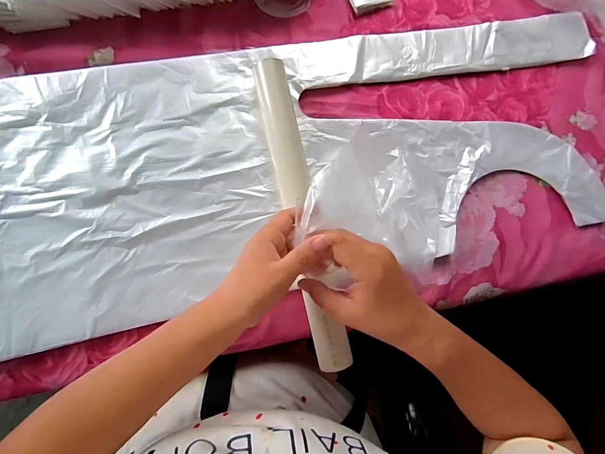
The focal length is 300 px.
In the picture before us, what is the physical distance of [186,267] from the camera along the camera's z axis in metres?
0.358

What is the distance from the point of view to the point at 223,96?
0.378 m

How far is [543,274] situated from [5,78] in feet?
2.324

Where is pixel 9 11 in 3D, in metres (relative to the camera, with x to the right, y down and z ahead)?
(-0.322, -0.237, 0.334)

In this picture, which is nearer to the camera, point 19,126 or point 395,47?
point 19,126

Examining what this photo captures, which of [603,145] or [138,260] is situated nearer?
[138,260]

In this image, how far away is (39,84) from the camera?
345 millimetres

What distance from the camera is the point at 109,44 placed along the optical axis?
372mm

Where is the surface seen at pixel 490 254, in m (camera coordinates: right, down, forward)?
(0.249, 0.036, 0.404)

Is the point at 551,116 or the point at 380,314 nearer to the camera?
the point at 380,314

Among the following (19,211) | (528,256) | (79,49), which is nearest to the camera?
(19,211)

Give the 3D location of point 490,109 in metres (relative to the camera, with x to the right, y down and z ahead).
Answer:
(0.260, -0.163, 0.423)

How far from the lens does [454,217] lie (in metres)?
0.390

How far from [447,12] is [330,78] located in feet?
0.677

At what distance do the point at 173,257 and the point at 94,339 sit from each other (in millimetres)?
120

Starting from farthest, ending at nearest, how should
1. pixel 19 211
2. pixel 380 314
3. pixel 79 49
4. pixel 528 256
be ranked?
1. pixel 528 256
2. pixel 79 49
3. pixel 19 211
4. pixel 380 314

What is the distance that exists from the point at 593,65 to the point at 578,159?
147mm

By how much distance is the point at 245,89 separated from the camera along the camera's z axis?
0.382 metres

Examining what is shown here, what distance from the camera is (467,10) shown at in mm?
433

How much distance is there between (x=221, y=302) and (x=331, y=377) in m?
0.256

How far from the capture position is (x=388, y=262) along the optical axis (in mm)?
251

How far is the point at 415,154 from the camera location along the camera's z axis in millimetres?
397

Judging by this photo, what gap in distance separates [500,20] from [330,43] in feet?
0.865
